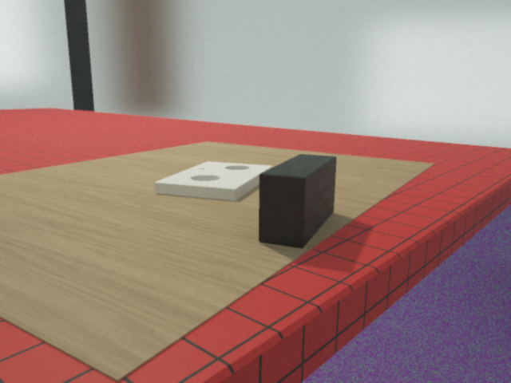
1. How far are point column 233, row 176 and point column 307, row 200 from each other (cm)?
14.7 cm.
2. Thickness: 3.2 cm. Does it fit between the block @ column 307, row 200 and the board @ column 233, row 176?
Yes.
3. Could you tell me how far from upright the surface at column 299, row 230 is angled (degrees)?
0°.
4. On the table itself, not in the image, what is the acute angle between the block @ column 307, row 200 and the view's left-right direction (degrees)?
68°.
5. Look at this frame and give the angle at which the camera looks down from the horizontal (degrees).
14°.
